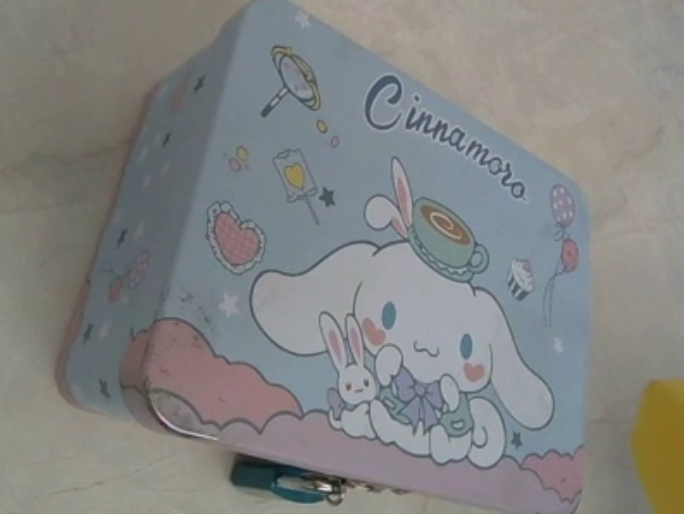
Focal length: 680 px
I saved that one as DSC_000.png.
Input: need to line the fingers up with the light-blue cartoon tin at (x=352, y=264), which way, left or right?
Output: right
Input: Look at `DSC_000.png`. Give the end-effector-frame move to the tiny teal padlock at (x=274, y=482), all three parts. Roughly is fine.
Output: 6 mm to the left, 120 mm down, 85 mm forward
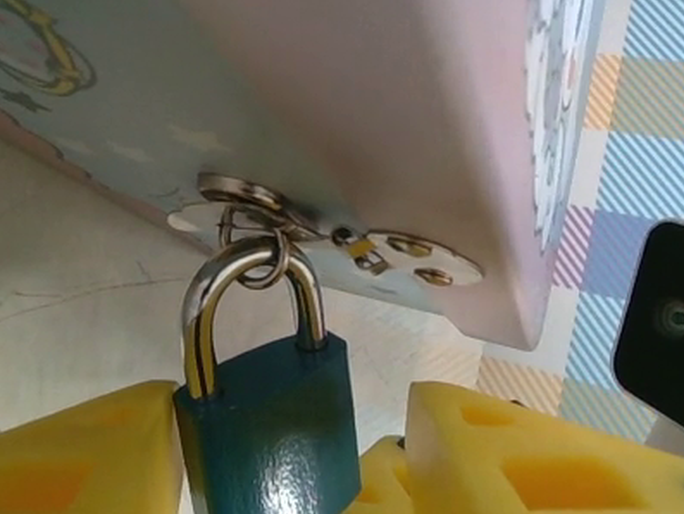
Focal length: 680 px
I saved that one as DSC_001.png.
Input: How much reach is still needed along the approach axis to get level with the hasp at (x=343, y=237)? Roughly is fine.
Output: roughly 19 mm
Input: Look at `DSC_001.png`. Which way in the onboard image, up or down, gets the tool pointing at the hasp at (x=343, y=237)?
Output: up
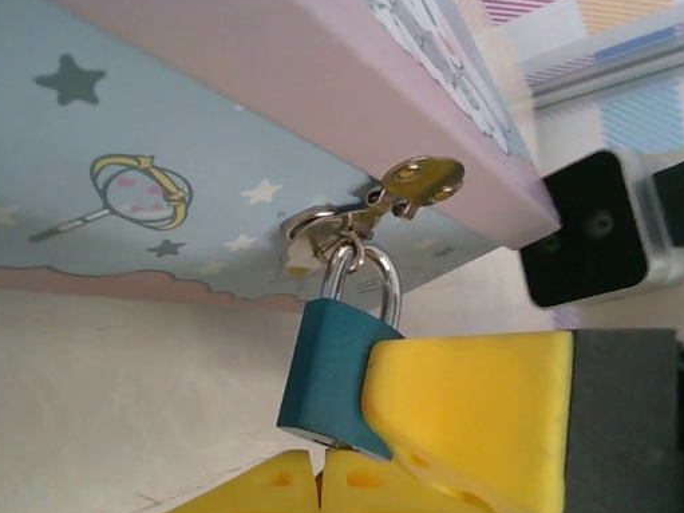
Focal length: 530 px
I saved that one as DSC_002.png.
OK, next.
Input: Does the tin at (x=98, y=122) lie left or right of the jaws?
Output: left
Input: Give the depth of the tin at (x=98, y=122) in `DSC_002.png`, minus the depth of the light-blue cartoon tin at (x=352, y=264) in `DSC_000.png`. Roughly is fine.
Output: -135 mm
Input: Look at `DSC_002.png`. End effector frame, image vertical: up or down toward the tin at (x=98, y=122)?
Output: up
